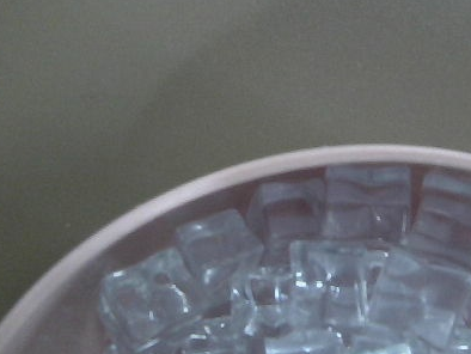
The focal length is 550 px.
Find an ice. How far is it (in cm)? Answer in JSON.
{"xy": [366, 197], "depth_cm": 15.9}
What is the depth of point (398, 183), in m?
0.16
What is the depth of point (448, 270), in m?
0.16
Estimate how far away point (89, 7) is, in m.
0.20
